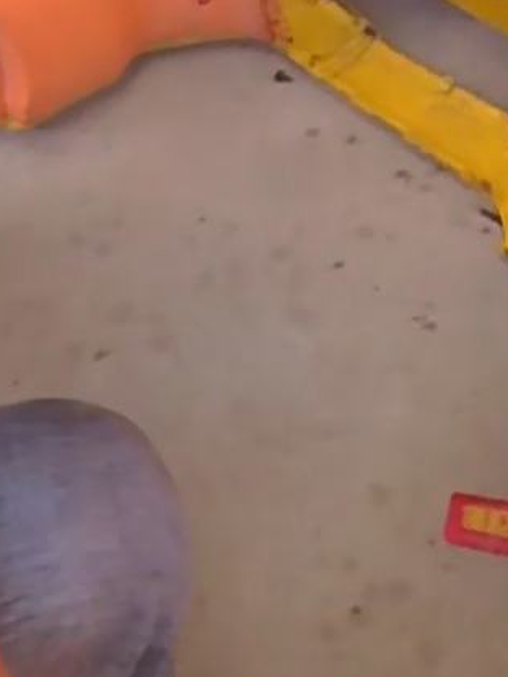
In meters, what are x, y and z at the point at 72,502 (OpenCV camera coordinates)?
(-0.058, 0.052, 0.343)

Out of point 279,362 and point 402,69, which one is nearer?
point 279,362

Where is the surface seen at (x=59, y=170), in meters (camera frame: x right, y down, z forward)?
(-0.206, -0.180, 1.127)

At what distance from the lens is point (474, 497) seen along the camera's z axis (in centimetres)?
87.1

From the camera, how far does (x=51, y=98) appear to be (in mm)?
1147

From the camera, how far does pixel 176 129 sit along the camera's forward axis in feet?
3.764

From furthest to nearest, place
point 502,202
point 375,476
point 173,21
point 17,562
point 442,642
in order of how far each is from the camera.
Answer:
point 173,21, point 502,202, point 375,476, point 442,642, point 17,562

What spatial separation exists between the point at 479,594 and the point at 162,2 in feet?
2.376

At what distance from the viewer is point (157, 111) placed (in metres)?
1.168

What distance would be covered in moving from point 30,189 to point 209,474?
1.295 feet

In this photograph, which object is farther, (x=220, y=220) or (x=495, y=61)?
(x=495, y=61)

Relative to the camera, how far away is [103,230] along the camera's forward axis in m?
1.061

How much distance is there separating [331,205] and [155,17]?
30.8 cm

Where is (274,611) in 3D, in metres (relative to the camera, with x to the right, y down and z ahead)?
(0.017, 0.214, 0.829)

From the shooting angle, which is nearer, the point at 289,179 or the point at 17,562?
the point at 17,562

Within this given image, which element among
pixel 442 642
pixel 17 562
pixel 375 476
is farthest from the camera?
pixel 375 476

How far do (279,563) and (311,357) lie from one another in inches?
7.93

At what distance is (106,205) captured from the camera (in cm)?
108.8

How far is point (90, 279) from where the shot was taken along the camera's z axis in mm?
1045

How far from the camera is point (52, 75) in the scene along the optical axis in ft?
3.697

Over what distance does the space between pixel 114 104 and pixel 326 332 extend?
395 mm

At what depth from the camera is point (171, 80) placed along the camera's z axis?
3.909 feet

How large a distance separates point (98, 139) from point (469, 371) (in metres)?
0.490
